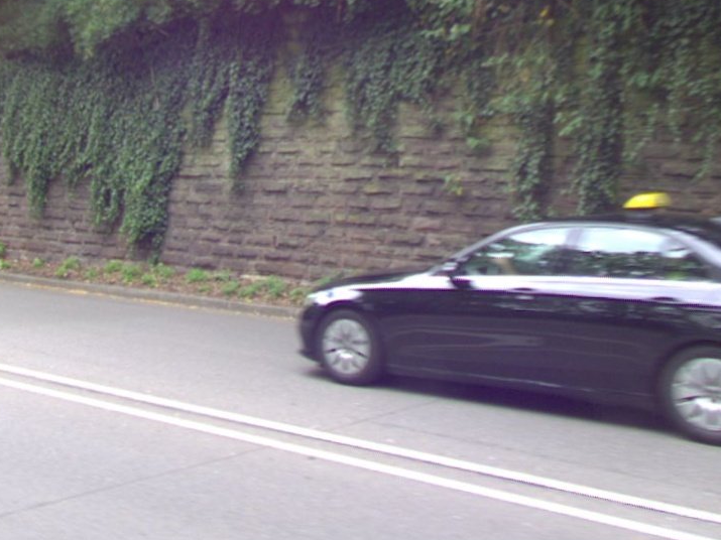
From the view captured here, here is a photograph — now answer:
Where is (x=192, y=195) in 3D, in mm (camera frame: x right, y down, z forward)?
(-2537, -1083, 14869)

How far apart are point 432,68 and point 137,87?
5600 mm

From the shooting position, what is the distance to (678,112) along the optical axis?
10.5 metres

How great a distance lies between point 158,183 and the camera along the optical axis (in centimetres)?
1513

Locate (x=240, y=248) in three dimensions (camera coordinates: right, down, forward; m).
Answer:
(-1.74, -0.31, 14.35)

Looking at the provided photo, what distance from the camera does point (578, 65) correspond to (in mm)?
11166

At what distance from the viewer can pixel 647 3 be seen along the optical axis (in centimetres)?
1051

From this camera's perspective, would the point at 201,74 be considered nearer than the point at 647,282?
No

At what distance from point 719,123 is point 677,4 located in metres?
1.28

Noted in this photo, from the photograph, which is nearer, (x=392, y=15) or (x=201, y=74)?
(x=392, y=15)

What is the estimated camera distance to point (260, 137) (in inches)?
550

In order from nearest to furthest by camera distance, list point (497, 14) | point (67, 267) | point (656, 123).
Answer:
1. point (656, 123)
2. point (497, 14)
3. point (67, 267)

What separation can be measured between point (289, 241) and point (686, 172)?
17.6ft

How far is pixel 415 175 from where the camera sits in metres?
12.4

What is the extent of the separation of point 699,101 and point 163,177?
7.92 m

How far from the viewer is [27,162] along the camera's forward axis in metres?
17.2

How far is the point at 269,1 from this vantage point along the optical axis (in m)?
13.5

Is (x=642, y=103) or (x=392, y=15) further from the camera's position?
(x=392, y=15)

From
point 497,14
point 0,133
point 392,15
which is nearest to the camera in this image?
point 497,14

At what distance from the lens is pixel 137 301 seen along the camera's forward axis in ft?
47.3

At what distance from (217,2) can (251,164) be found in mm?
2264

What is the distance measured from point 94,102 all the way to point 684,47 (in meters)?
9.51

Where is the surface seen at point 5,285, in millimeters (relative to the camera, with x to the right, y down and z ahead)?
(-5942, 272, 16332)
